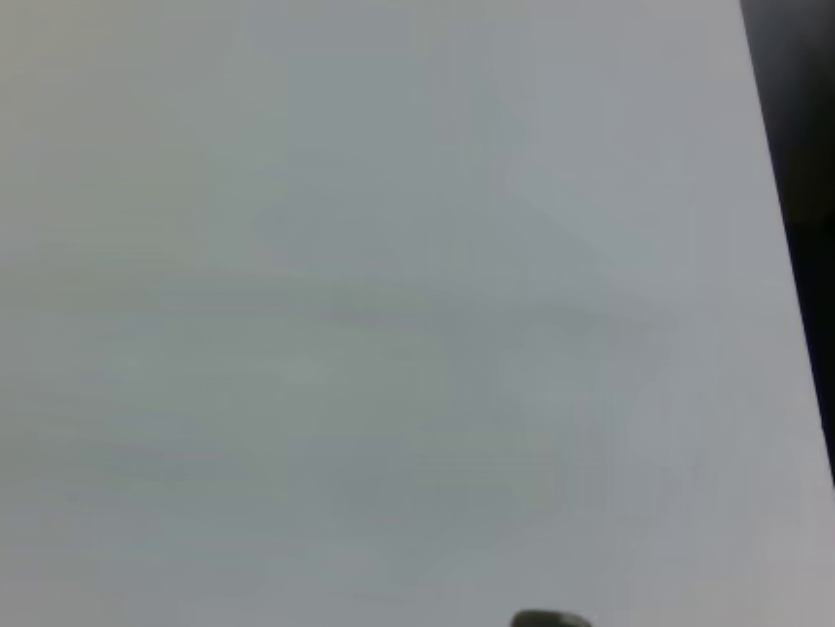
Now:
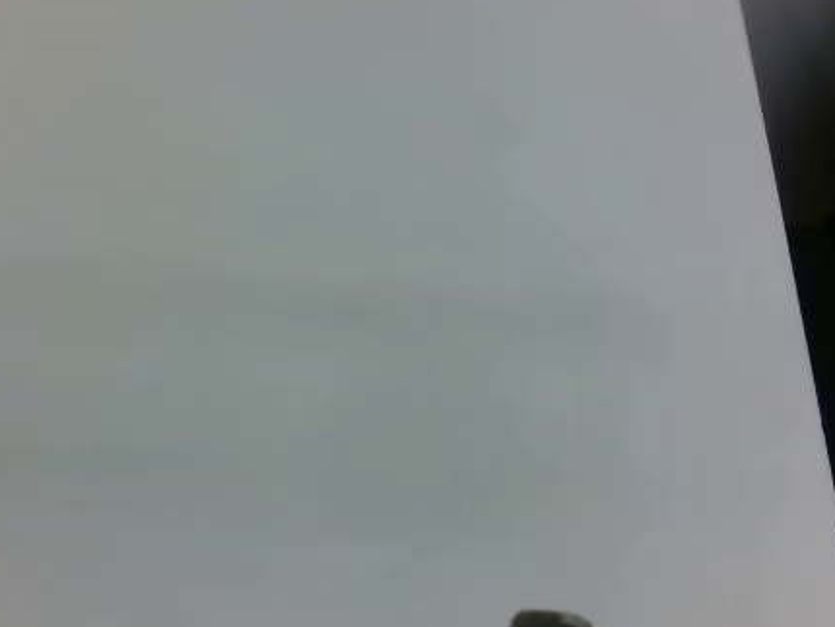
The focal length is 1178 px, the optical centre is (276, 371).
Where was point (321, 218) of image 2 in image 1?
[321, 219]
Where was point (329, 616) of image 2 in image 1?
[329, 617]
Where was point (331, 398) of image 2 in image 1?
[331, 399]
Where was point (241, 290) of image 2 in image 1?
[241, 291]
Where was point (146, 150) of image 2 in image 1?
[146, 150]
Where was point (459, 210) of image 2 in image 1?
[459, 211]
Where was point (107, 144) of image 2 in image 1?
[107, 145]
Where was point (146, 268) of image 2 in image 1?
[146, 269]
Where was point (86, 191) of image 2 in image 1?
[86, 191]
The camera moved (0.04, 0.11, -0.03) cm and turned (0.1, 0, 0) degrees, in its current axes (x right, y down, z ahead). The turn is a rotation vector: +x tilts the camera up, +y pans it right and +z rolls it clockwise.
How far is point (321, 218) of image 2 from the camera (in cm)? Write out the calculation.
In image 1: (321, 219)
Lens distortion: small
Corrected for the turn = (321, 219) rotated by (-0.1, 0, 0) degrees = (321, 221)
Disparity in y = 221 - 218 = 3 px, too small to triangulate
Depth by eye ≈ 56.2 cm
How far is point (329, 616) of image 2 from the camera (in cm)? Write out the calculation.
In image 1: (329, 617)
Lens distortion: small
Corrected for the turn = (329, 617) rotated by (-0.1, 0, 0) degrees = (329, 619)
Disparity in y = 619 - 616 = 3 px, too small to triangulate
Depth by eye ≈ 47.0 cm
